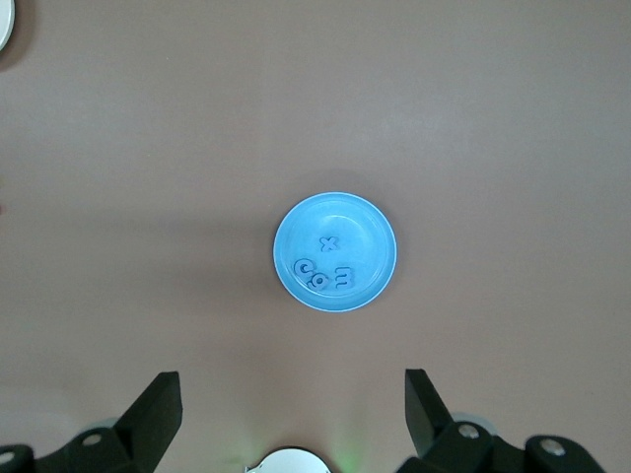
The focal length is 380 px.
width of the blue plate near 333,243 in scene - 0.20 m.
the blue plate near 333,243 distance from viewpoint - 0.63 m.
